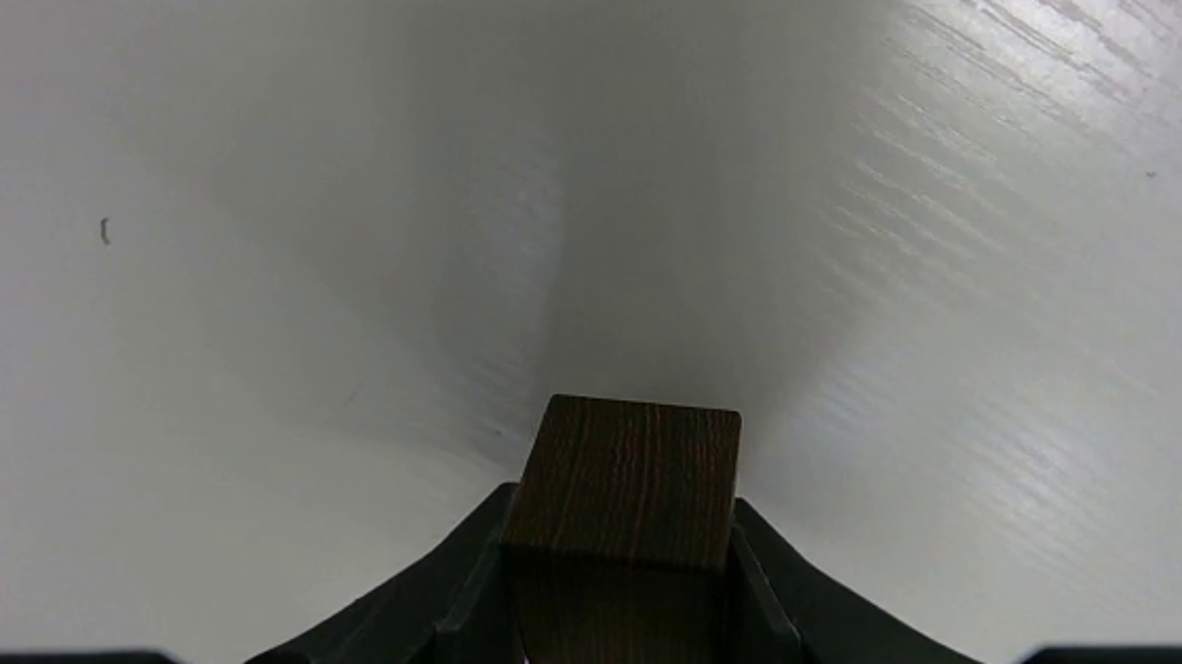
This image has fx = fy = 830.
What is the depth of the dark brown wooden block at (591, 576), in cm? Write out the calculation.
Actual size ≈ 2.8 cm
Endpoints: (509, 570), (721, 588)
Apparent size = √((721 − 509)² + (588 − 570)²) = 213 px
Distance from the camera = focal length × actual size ÷ apparent size = 830 × 2.8 ÷ 213 = 10.9 cm
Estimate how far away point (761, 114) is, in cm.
11.5
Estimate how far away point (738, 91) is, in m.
0.113
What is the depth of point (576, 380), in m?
0.148
